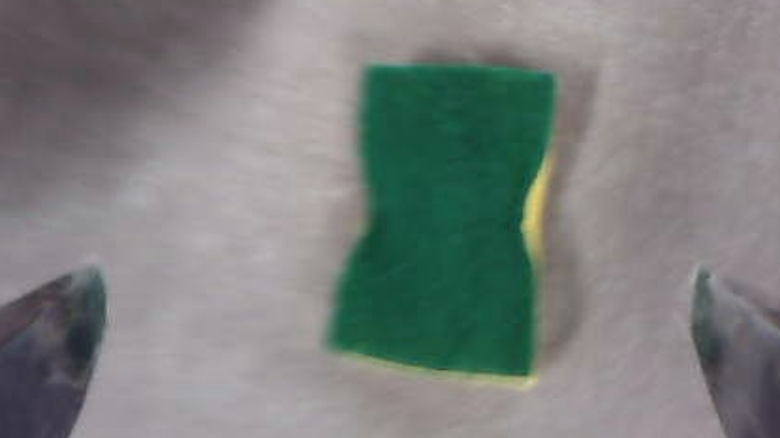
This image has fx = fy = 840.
Input: How far does the cloth at [444, 220] sit from the gripper fingertips?
Output: 5.5 inches.
